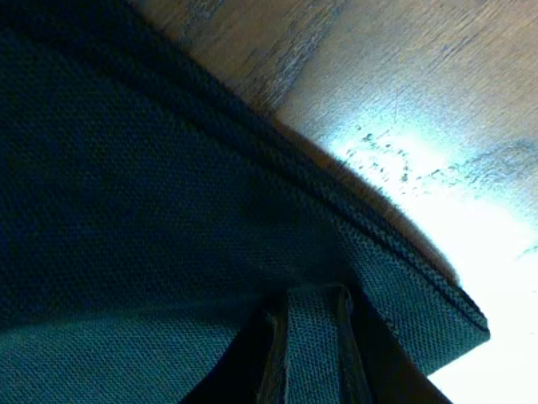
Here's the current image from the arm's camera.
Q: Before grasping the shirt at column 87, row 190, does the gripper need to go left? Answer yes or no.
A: yes
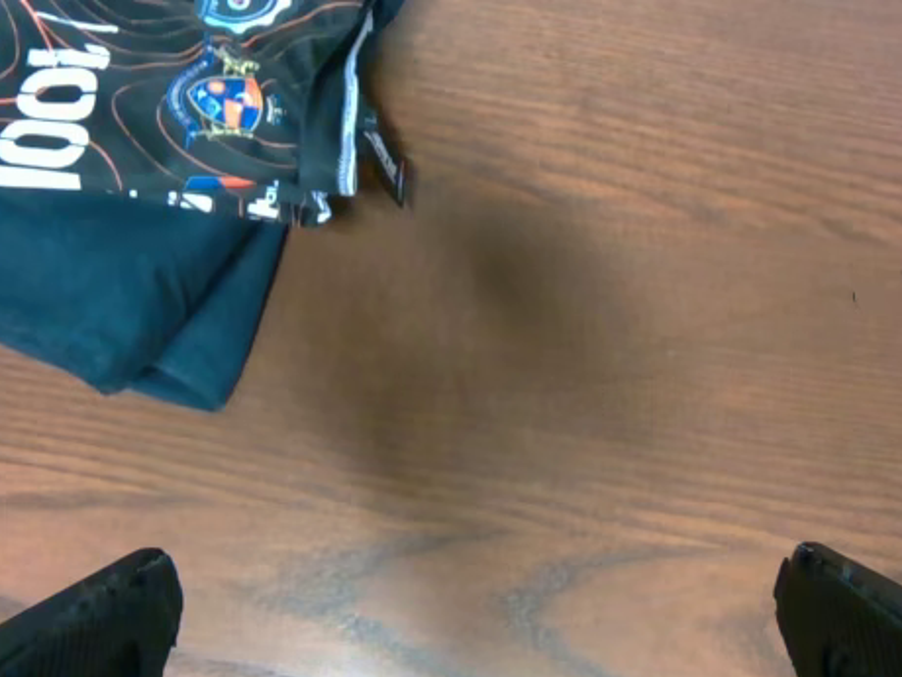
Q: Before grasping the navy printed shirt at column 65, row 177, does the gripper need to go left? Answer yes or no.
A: yes
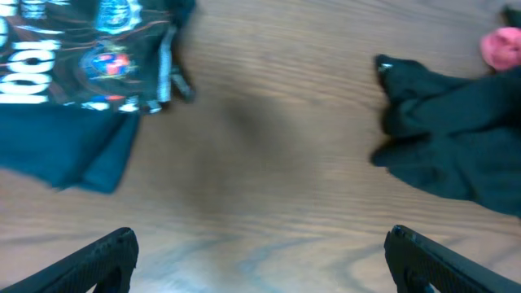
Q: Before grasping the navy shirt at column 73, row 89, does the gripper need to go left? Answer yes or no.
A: yes
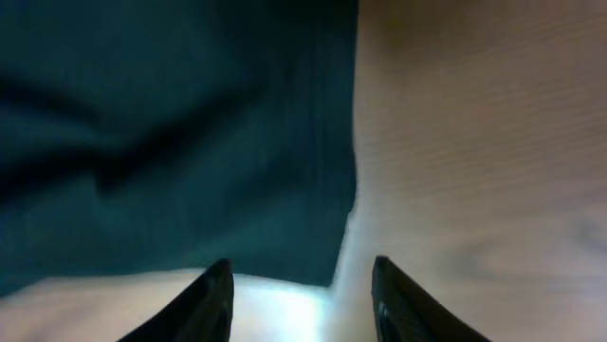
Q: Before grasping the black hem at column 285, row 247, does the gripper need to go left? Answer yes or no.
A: yes
